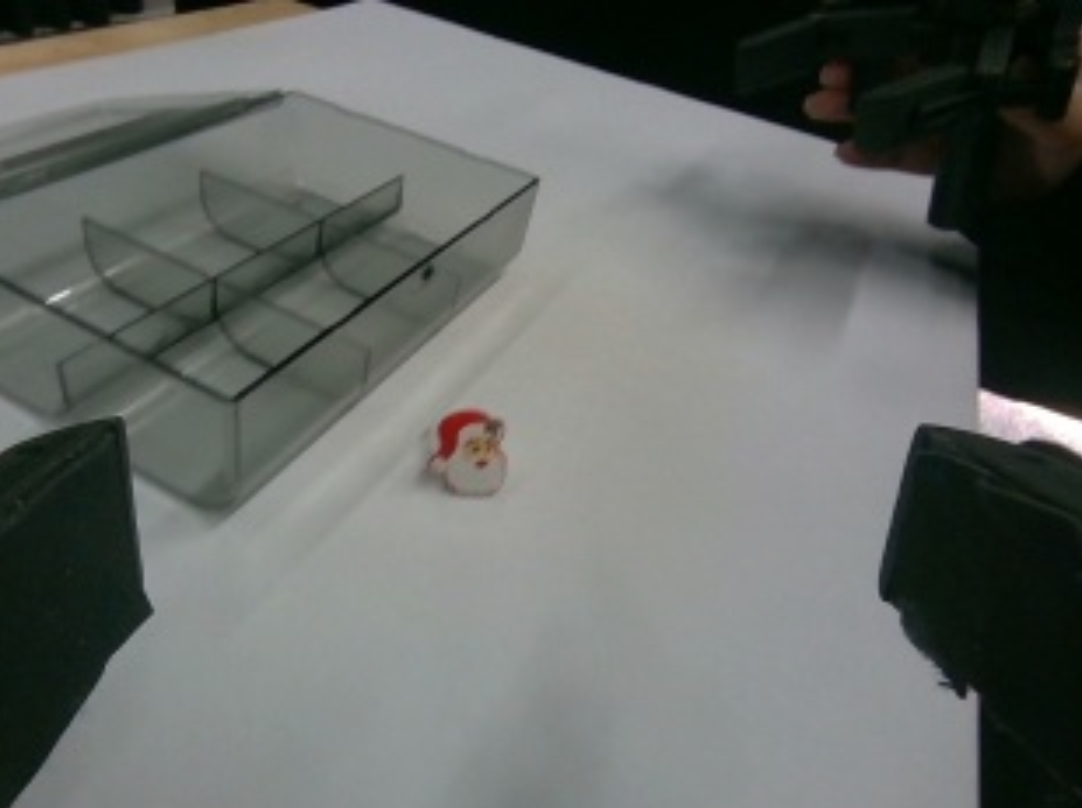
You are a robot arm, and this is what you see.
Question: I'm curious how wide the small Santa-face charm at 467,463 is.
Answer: 20 mm

